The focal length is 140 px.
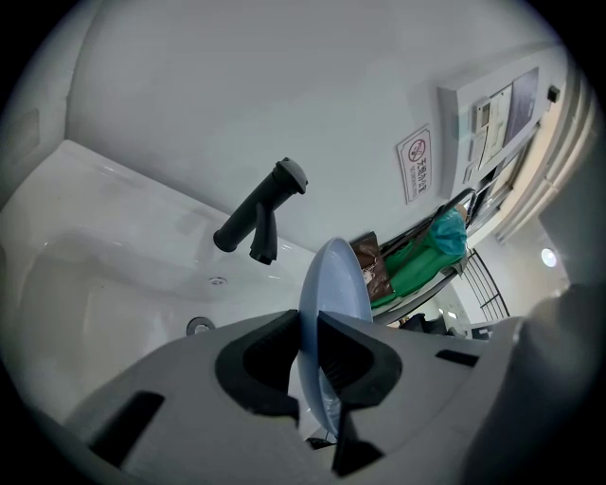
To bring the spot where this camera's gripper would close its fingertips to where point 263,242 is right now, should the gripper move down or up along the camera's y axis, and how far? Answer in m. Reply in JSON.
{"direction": "up", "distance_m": 0.052}

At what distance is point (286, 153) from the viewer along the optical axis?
23.4 cm

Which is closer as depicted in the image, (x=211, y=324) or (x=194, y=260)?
(x=194, y=260)

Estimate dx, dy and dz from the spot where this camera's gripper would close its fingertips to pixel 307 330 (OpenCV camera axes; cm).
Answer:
(-0.4, 1.1, -1.5)

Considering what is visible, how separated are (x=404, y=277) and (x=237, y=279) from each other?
735 mm

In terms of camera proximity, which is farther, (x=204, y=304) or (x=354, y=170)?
(x=354, y=170)

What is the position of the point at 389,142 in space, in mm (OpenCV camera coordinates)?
(193, -220, 250)

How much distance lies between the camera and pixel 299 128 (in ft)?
0.662

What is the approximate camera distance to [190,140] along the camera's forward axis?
0.161m

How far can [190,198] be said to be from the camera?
21.2cm

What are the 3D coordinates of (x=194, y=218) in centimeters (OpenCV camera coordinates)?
(-18.4, -4.0, 20.9)

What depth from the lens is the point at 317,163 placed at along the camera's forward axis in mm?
263

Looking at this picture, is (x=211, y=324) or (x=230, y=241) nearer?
(x=230, y=241)

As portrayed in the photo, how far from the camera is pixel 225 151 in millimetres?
200

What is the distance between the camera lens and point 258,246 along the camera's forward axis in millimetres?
135

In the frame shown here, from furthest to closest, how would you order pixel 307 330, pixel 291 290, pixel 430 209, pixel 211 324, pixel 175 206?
pixel 430 209 > pixel 291 290 > pixel 211 324 > pixel 175 206 > pixel 307 330

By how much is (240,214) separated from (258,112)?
15.9 centimetres

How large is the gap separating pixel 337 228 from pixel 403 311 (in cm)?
60.6

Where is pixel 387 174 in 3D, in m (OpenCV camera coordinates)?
(0.222, -0.174, 0.319)

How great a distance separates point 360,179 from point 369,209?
0.415ft

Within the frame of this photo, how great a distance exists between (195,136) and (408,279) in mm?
896

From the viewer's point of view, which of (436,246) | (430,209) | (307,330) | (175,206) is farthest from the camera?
(436,246)

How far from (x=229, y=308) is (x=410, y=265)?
0.768m

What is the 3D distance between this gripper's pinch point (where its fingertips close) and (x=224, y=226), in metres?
0.188

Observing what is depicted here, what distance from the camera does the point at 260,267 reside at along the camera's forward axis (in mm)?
286

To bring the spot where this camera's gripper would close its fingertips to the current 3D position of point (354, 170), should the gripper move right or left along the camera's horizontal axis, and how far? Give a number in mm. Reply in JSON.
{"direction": "right", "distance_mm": 111}

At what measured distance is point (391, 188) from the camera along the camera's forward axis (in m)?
0.359
